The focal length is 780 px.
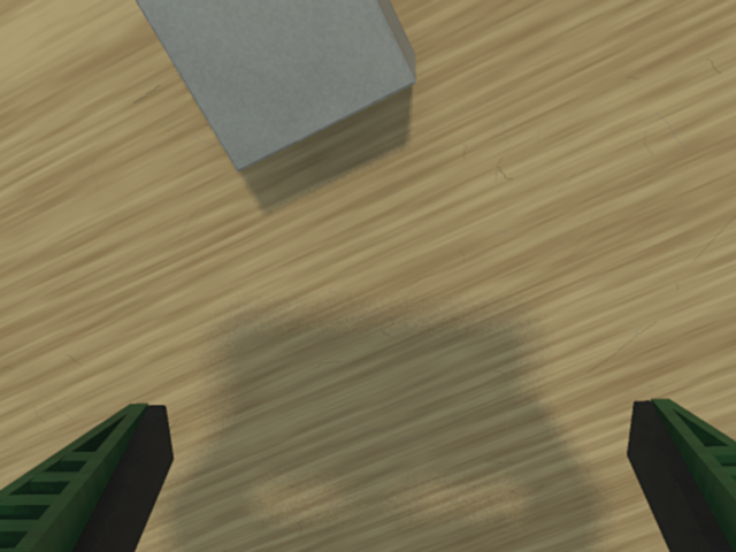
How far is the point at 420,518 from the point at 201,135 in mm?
121

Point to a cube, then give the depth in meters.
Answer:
[282,64], 0.137 meters

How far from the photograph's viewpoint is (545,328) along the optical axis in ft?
0.64

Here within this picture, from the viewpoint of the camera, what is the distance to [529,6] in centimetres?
16.5

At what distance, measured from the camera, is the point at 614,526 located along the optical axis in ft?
0.72

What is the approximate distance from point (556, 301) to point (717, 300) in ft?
0.13

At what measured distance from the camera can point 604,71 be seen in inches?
6.69

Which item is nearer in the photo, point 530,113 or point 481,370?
point 530,113

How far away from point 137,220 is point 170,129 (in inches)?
0.96

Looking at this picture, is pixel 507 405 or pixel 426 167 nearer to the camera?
pixel 426 167

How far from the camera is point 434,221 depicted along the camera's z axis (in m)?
0.19

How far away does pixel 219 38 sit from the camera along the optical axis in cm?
13.6

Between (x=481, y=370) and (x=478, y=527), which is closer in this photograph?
(x=481, y=370)

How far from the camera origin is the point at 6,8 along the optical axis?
0.17 m

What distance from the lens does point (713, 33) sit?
0.17m

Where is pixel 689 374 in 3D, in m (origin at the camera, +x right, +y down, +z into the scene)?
(0.083, 0.025, 0.199)

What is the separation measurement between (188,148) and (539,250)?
0.282ft

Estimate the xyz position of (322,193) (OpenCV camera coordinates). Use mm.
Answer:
(-11, -19, 184)
